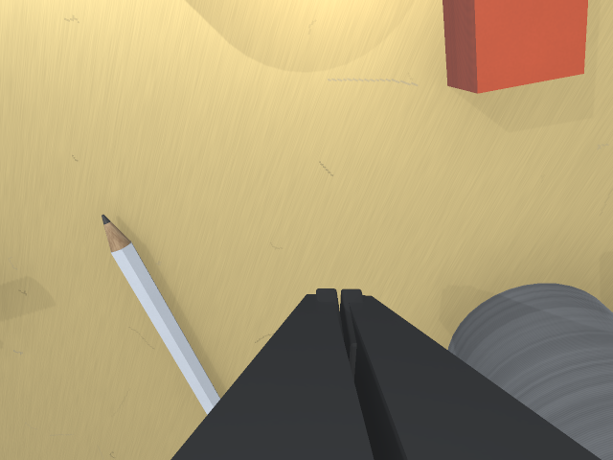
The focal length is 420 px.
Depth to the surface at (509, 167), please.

~176 millimetres

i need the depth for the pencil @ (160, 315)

~200 millimetres

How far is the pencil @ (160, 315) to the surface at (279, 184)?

~85 millimetres

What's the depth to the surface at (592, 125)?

~169 millimetres

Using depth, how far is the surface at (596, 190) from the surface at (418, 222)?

~75 millimetres

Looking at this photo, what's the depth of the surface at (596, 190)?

~179 millimetres

